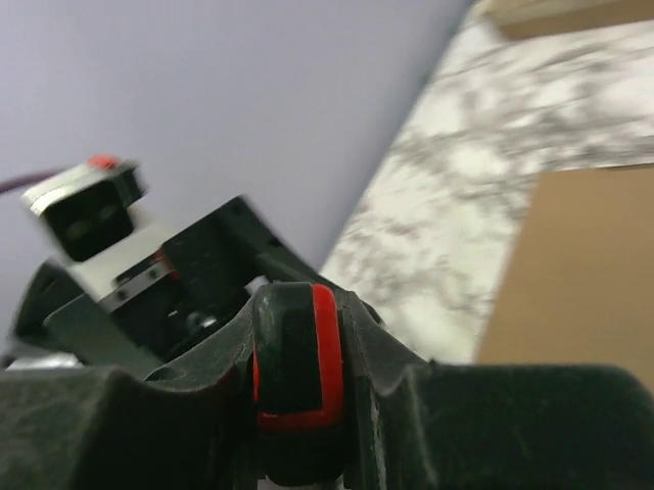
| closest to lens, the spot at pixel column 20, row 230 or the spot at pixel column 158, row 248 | spot at pixel column 158, row 248 |
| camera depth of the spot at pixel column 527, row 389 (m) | 0.033 |
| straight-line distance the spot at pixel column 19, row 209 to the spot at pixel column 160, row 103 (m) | 0.253 |
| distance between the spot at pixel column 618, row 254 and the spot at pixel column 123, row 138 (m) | 0.642 |
